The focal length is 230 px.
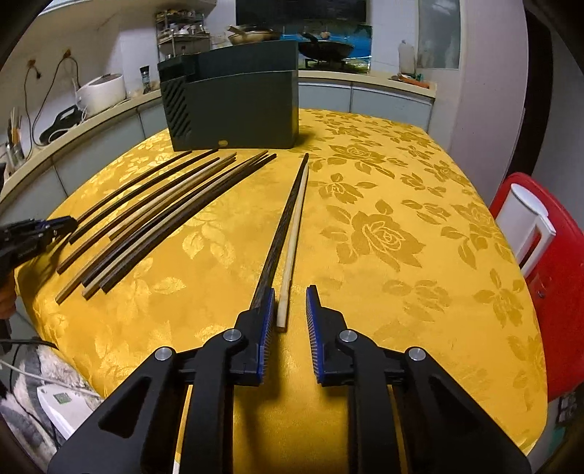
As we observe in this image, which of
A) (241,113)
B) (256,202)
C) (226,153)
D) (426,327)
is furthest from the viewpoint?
(226,153)

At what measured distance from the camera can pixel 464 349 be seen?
0.10 meters

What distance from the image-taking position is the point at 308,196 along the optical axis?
0.693 feet

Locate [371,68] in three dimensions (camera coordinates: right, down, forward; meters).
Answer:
(0.539, -1.133, 1.093)

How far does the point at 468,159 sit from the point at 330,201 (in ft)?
2.64

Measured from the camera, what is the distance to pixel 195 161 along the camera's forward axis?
286mm

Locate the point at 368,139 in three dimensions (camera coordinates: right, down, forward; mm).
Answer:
(135, -172, 343)

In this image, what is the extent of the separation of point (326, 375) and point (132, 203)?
270 mm

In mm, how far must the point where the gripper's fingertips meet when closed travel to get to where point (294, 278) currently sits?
18

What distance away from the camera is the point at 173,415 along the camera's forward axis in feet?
0.15

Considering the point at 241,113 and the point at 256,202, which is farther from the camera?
the point at 241,113

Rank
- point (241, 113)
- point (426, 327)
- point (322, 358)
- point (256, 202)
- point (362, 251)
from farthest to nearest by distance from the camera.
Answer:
point (241, 113) > point (256, 202) > point (362, 251) > point (426, 327) > point (322, 358)

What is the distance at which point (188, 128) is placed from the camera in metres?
0.30

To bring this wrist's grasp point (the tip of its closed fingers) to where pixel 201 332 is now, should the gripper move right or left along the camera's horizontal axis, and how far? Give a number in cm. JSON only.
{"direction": "left", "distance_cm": 5.2}

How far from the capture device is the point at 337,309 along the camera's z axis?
12.6 cm

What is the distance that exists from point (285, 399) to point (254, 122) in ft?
1.02

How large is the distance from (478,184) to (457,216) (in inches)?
30.50

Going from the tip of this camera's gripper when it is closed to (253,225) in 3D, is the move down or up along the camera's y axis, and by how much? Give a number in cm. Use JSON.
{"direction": "up", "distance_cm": 4.8}

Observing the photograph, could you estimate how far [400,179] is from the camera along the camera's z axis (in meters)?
0.24

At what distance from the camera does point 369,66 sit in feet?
3.55

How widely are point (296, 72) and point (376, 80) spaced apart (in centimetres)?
77.4

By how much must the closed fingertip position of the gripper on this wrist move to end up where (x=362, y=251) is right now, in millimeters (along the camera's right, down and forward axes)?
(52, -28, 29)

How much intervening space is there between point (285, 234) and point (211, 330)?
9.0cm

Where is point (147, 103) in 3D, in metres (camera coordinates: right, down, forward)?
(-0.617, -0.587, 0.691)

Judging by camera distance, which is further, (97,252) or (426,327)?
(97,252)

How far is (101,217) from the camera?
0.20 meters

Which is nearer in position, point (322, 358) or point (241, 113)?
point (322, 358)
